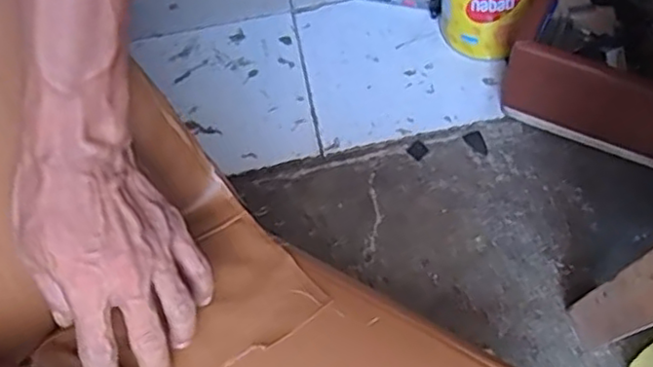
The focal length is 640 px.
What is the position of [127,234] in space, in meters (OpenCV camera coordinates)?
(-0.119, 0.032, 0.415)

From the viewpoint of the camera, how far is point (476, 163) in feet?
2.85

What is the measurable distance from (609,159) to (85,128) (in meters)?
0.68

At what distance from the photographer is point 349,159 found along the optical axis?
89.8 cm

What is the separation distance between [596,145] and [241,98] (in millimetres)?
513

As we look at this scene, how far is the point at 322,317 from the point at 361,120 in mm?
486

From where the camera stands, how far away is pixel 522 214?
811 mm

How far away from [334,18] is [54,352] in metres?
0.69

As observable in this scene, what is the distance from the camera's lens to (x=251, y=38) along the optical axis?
3.367 ft

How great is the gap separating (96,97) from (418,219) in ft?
1.64

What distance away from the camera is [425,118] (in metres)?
0.91

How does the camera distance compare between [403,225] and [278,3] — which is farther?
[278,3]

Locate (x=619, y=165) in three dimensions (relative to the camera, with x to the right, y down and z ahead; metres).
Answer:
(0.395, -0.024, 0.824)

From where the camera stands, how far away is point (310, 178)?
88.8cm

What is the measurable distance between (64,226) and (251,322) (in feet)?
0.47

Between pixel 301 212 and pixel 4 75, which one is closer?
pixel 4 75

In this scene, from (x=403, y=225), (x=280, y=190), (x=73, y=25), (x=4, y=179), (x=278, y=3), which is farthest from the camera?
(x=278, y=3)

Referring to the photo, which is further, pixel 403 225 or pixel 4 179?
pixel 403 225

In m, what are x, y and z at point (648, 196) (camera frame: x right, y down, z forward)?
(0.425, 0.016, 0.798)

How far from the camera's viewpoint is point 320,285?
0.49 m

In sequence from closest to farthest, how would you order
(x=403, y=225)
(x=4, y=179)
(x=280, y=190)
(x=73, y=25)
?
(x=73, y=25)
(x=4, y=179)
(x=403, y=225)
(x=280, y=190)

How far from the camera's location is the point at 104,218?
0.41m

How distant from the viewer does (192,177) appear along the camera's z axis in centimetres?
52.6
